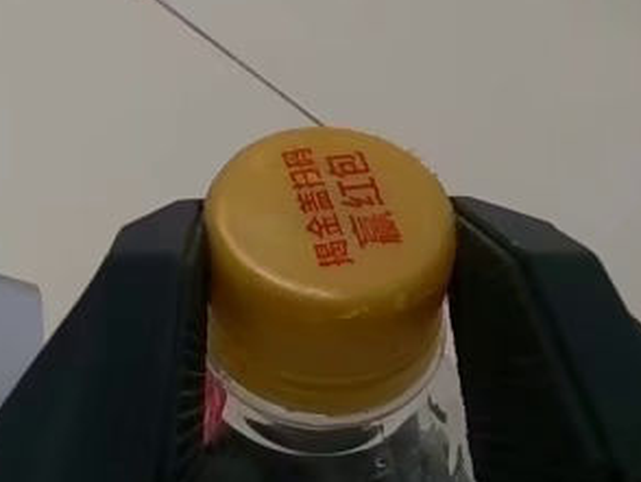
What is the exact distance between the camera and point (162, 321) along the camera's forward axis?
72 mm

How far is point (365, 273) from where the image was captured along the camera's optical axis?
0.086m

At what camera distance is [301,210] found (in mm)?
92

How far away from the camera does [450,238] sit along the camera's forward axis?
0.091 metres

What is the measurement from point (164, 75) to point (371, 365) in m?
0.385

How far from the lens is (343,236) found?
8.9 centimetres

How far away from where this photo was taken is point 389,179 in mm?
96

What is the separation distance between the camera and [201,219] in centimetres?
9.3

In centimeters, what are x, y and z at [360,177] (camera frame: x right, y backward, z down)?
(0.4, -9.6, -0.7)

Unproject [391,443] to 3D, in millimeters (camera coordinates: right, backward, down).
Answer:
(8, -110, 25)

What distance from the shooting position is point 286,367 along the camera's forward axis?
0.091 meters
